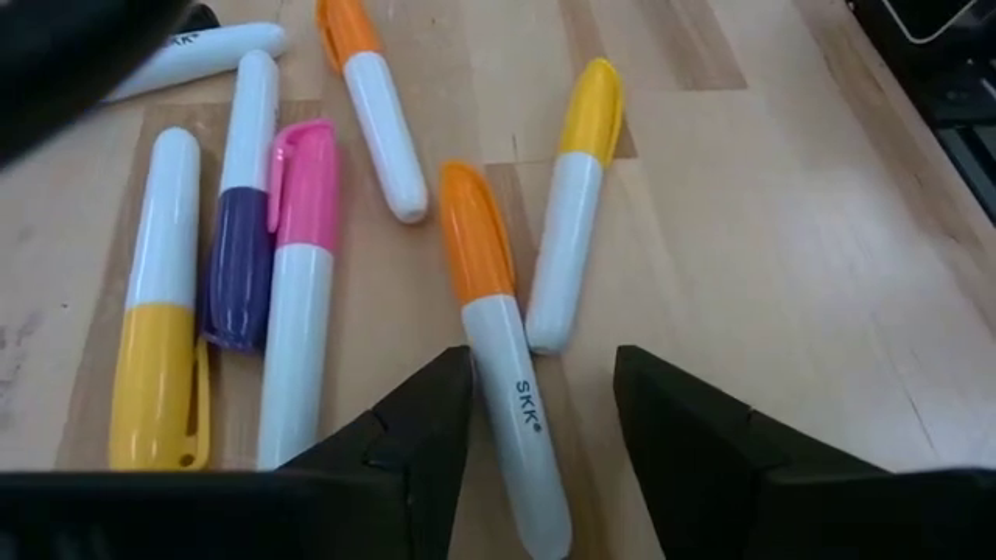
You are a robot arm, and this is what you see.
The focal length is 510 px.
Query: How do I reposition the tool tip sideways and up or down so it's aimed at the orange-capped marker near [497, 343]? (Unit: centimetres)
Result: left: 1.1, up: 1.2
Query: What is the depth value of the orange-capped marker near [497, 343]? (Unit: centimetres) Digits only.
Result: 9.7
